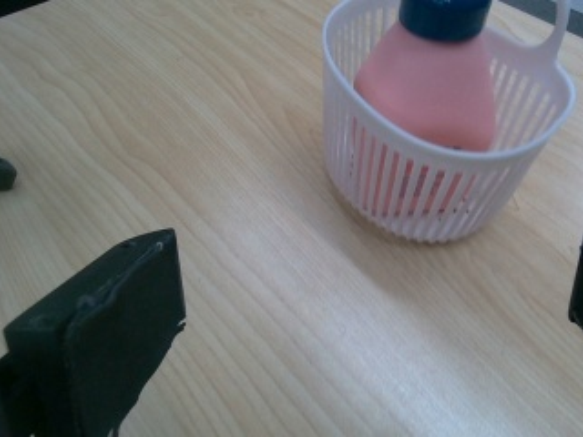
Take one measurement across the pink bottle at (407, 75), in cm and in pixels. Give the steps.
Actual span ≈ 6.4 cm
Endpoints: (357, 75), (489, 75)
Span in the image = 489 - 357 = 132 px
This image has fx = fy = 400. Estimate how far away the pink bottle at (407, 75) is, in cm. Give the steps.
Distance from the camera = focal length * actual span / span in the image = 400 * 6.4 / 132 = 19.4 cm
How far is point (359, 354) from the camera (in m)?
0.207
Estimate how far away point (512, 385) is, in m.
0.199
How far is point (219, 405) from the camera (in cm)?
19.4
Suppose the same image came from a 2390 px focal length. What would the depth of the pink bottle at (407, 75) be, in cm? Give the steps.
Distance from the camera = focal length * actual span / span in the image = 2390 * 6.4 / 132 = 115.9 cm
